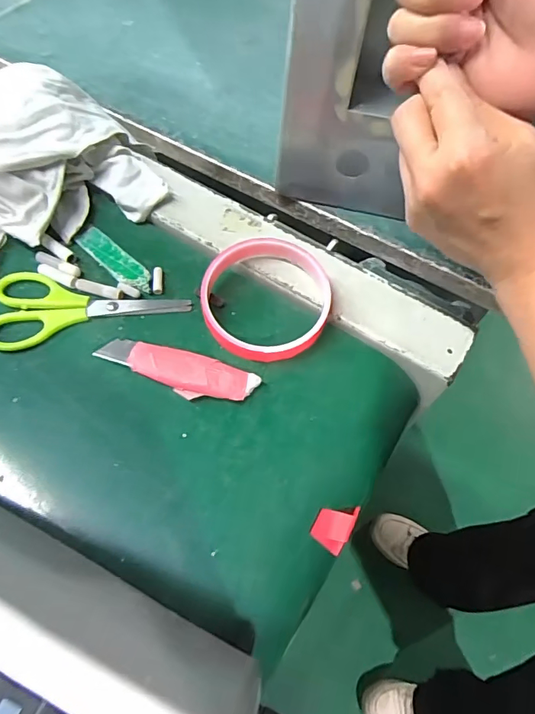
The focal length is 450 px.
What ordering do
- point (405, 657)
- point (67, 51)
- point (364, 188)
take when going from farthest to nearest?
point (405, 657)
point (67, 51)
point (364, 188)

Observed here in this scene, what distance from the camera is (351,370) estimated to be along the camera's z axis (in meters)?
0.294

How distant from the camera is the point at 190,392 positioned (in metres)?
0.278

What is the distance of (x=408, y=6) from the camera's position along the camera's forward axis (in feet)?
0.702

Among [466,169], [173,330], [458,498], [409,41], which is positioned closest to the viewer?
[466,169]

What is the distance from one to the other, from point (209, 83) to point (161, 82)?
4.9cm

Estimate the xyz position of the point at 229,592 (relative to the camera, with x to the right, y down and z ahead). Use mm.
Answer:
(-19, 119, 230)

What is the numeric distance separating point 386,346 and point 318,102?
170mm

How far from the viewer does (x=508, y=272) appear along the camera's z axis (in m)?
0.220

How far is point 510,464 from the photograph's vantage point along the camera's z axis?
1.034 m

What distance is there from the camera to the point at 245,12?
21.01 inches

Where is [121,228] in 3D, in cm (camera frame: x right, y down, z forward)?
(-11.1, -9.7, 34.5)

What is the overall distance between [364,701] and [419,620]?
18.0 centimetres

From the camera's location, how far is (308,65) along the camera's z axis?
28.6 cm

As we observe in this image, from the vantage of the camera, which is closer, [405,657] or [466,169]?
[466,169]

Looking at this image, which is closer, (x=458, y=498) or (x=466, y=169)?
(x=466, y=169)

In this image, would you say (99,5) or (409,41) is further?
(99,5)

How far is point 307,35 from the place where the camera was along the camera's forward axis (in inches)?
10.74

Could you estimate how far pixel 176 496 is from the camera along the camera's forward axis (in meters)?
0.251

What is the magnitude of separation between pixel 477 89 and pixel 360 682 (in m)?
0.966

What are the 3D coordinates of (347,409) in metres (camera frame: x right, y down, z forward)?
(0.050, 0.033, 0.282)

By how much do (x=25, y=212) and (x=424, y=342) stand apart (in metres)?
0.289

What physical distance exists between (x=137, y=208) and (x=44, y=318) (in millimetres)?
107
